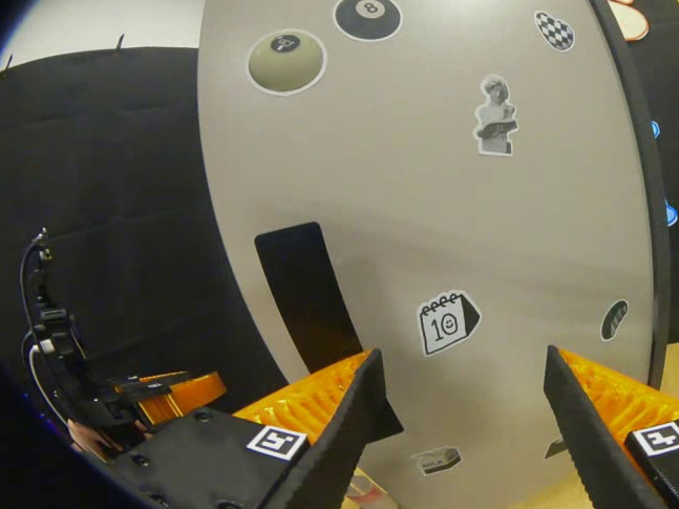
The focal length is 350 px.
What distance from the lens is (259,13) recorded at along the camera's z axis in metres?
0.131

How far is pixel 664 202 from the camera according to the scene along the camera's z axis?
205mm

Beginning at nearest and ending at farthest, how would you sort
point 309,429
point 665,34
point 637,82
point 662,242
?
point 309,429, point 637,82, point 662,242, point 665,34

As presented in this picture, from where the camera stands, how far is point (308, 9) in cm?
13.6

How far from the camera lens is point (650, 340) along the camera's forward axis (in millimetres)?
257

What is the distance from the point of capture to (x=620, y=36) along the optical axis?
0.170 m

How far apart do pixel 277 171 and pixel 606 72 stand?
305mm

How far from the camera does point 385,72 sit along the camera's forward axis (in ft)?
0.500

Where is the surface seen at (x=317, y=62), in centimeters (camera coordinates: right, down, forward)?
(-2.0, -10.6, 14.4)

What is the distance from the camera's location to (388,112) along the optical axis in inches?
6.18

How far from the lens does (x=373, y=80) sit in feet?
0.498

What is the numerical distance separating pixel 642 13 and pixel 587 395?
3.345 feet

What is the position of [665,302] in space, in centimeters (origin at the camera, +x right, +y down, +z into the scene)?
(34.6, 7.9, 23.2)

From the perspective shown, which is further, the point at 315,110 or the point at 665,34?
the point at 665,34

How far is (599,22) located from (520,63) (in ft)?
0.566

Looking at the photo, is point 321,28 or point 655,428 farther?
point 321,28

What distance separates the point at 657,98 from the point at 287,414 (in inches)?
36.60
